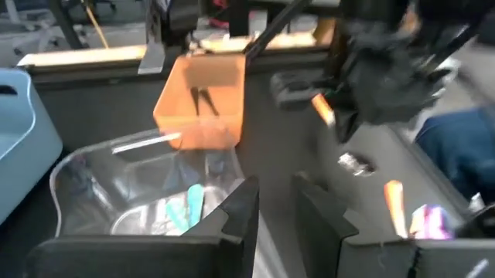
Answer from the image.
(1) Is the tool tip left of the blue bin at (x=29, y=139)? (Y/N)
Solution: N
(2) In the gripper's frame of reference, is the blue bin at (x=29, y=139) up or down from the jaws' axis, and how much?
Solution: down 2.0 inches
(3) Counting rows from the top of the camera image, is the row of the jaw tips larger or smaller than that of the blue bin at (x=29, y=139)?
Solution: larger
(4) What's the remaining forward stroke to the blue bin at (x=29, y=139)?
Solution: 8.1 inches
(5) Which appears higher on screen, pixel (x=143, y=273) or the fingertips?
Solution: the fingertips
